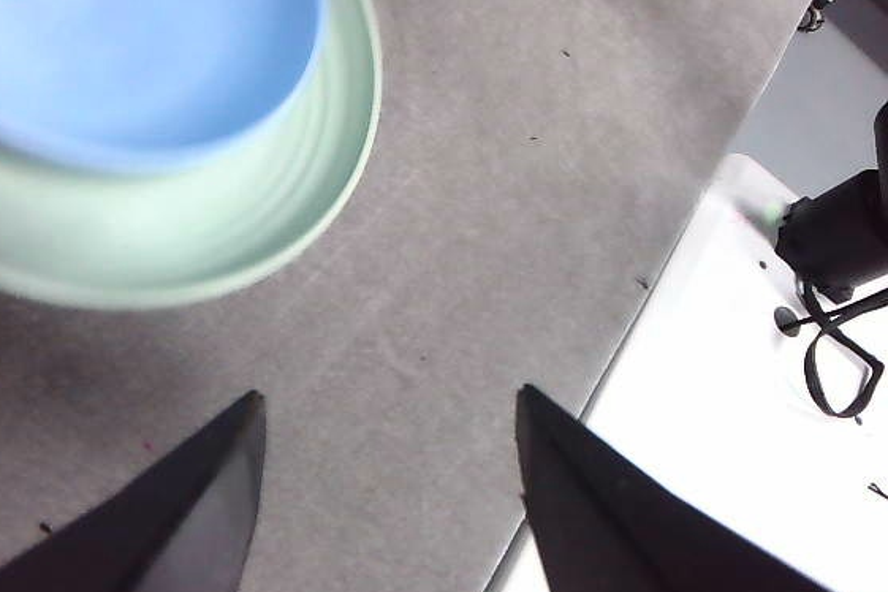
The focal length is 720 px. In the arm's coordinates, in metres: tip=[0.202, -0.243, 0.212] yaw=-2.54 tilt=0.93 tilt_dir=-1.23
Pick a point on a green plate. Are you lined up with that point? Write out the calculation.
Green plate: pixel (30, 228)
Going straight down, the gripper lands at: (238, 549)
Gap right in the picture ~ -0.088 m
Gap up in the picture ~ 0.089 m
Picture right, in the arm's axes = (cos(yaw), sin(yaw)) = (cos(-2.54), sin(-2.54)) = (-0.824, -0.566)
Picture up, in the arm's axes = (-sin(yaw), cos(yaw)) = (0.566, -0.824)
Move = gap right * picture right + gap up * picture up = -0.088 * (-0.824, -0.566) + 0.089 * (0.566, -0.824) = (0.123, -0.024) m
New position = tip + move = (0.202, -0.243) + (0.123, -0.024) = (0.325, -0.267) m
Length of the move = sqrt(0.123**2 + (-0.024)**2) = 0.125 m
Lined up (within 0.02 m)? 0.125 >= 0.02, so no
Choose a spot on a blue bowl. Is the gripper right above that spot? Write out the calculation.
Blue bowl: pixel (105, 13)
Going straight down, the gripper lands at: (238, 549)
Gap right in the picture ~ -0.078 m
Gap up in the picture ~ 0.165 m
Picture right, in the arm's axes = (cos(yaw), sin(yaw)) = (cos(-2.54), sin(-2.54)) = (-0.824, -0.566)
Picture up, in the arm's axes = (-sin(yaw), cos(yaw)) = (0.566, -0.824)
Move = gap right * picture right + gap up * picture up = -0.078 * (-0.824, -0.566) + 0.165 * (0.566, -0.824) = (0.158, -0.092) m
New position = tip + move = (0.202, -0.243) + (0.158, -0.092) = (0.360, -0.335) m
Length of the move = sqrt(0.158**2 + (-0.092)**2) = 0.183 m
Lined up (within 0.02 m)? 0.183 >= 0.02, so no
